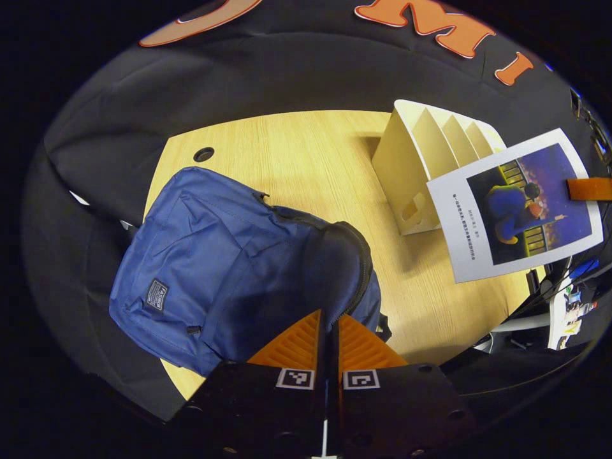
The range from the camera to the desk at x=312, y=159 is 34.9cm.
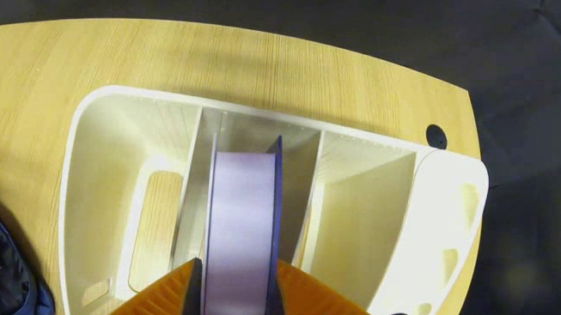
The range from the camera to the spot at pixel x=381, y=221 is 22.8cm.
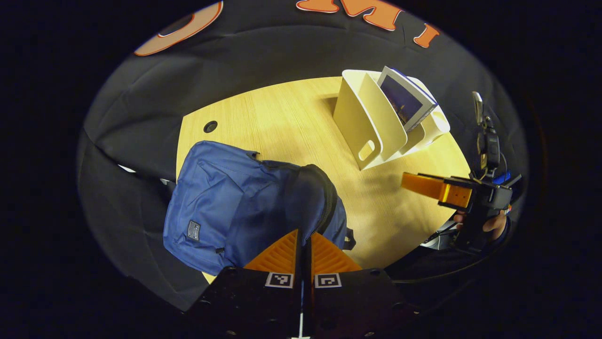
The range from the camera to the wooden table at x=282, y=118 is 36.1cm.
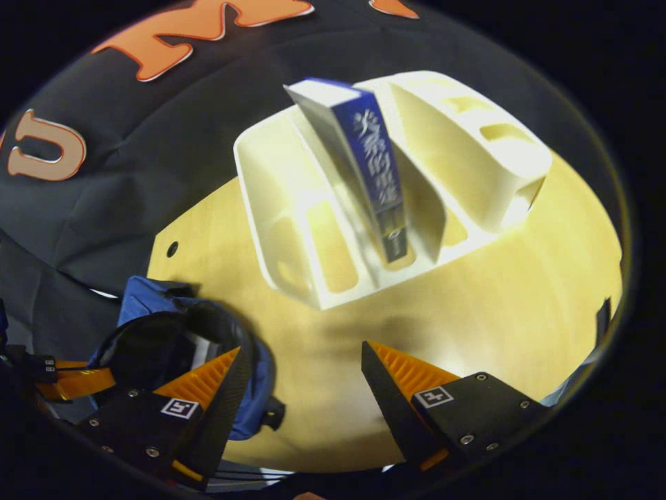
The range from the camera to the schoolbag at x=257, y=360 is 25.2cm.
